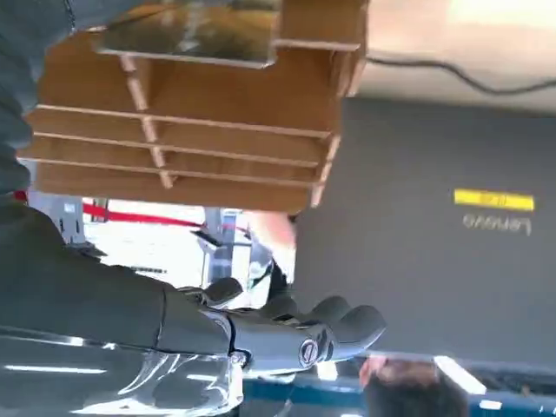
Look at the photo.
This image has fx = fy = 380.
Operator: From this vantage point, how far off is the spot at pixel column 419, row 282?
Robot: The spot at pixel column 419, row 282 sits about 12.5 inches away.
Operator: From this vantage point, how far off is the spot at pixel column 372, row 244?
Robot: The spot at pixel column 372, row 244 sits about 12.9 inches away.
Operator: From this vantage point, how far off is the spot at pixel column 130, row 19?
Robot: The spot at pixel column 130, row 19 sits about 4.8 inches away.
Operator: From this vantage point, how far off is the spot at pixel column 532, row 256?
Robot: The spot at pixel column 532, row 256 sits about 12.8 inches away.
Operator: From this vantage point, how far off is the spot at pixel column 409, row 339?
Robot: The spot at pixel column 409, row 339 sits about 11.9 inches away.
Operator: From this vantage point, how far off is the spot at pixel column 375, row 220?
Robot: The spot at pixel column 375, row 220 sits about 13.2 inches away.
